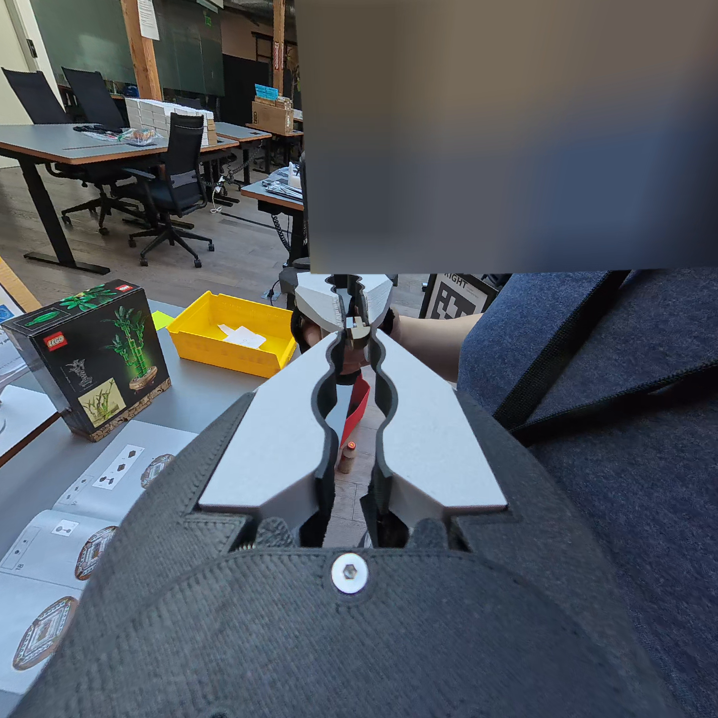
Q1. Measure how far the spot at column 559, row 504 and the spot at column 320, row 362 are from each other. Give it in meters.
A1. 0.077 meters

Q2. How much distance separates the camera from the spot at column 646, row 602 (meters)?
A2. 0.116 meters

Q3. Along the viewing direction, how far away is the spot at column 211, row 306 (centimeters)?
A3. 93.4 centimeters

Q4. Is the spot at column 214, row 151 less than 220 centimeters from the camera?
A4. no

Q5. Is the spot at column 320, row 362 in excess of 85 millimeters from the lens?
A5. yes

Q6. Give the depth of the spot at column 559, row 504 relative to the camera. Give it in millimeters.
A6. 64 millimeters

